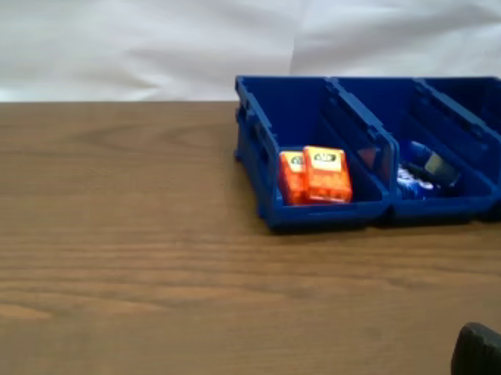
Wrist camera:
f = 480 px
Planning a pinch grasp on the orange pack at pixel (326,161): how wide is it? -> I'd estimate 3.5 centimetres.
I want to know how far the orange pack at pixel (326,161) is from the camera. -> About 40.5 centimetres from the camera.
